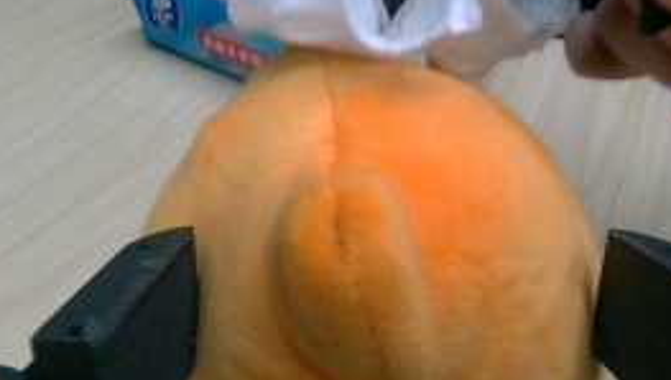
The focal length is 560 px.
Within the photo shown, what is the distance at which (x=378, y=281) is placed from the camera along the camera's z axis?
76 mm

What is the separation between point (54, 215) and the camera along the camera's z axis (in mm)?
263

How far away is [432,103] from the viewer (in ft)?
0.328

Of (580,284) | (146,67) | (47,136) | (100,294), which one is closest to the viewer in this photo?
(100,294)

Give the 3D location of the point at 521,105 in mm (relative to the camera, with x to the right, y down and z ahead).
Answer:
(120, -54, 357)

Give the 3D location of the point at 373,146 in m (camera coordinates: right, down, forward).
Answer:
(0.007, -0.007, 0.098)

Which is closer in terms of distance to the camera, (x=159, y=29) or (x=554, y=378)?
(x=554, y=378)

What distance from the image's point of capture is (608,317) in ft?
0.296

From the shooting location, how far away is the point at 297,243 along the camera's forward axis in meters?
0.090

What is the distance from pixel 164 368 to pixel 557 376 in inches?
2.30

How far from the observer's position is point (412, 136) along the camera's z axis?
0.286 ft

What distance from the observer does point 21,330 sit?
0.213 meters

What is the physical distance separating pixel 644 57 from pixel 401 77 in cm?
10.9

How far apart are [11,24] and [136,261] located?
1.382 ft

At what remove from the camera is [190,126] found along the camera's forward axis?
0.324 meters

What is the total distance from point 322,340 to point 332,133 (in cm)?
4.0

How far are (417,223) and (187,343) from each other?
0.131ft

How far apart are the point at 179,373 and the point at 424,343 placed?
0.037m

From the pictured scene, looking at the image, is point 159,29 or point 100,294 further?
point 159,29

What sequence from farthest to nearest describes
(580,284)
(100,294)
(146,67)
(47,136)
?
(146,67) → (47,136) → (580,284) → (100,294)

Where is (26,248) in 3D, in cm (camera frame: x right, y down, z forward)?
(-13.6, 2.6, 24.6)

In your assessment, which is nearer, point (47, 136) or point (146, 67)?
point (47, 136)

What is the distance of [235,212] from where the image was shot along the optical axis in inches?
3.50
